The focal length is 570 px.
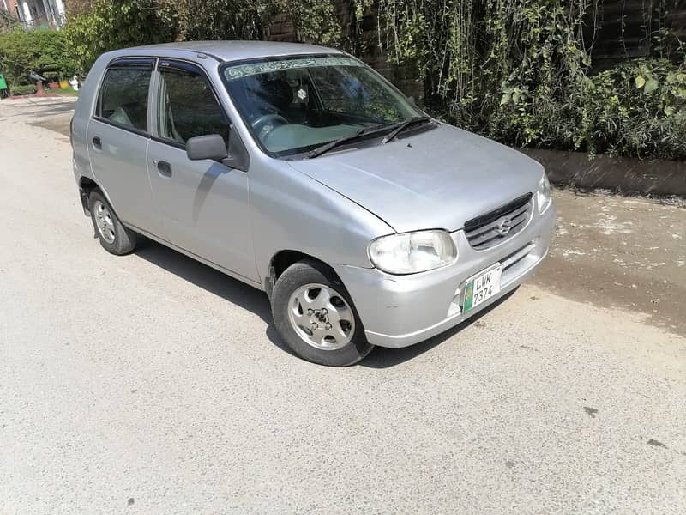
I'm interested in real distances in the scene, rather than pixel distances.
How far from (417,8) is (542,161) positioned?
2.30m

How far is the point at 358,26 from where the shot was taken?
860 cm

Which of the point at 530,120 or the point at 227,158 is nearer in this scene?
the point at 227,158

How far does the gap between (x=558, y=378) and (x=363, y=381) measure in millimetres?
1119

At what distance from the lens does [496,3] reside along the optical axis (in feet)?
20.0

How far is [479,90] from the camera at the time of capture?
678cm

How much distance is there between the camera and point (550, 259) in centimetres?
488

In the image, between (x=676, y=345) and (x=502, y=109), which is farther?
(x=502, y=109)

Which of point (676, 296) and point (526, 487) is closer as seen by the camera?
point (526, 487)

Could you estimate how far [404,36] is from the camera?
6.88 m

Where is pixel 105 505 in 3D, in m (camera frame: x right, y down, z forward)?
(-1.09, 1.13, 2.61)

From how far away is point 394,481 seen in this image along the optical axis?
2625 millimetres

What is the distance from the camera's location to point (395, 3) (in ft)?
22.5

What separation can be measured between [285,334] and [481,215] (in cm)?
141

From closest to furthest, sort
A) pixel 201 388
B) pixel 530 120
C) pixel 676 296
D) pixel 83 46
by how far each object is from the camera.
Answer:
pixel 201 388 < pixel 676 296 < pixel 530 120 < pixel 83 46

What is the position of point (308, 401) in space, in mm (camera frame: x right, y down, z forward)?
(-195, 808, 3215)

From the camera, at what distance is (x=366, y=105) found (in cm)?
434

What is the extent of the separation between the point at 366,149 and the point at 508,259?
3.67 ft

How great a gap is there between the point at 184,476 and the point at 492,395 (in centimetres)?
167

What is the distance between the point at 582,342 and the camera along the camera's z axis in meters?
3.62

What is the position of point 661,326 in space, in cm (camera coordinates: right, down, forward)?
(211, 46, 378)

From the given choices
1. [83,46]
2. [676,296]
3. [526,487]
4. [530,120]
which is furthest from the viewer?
[83,46]

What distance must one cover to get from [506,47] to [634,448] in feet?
15.5
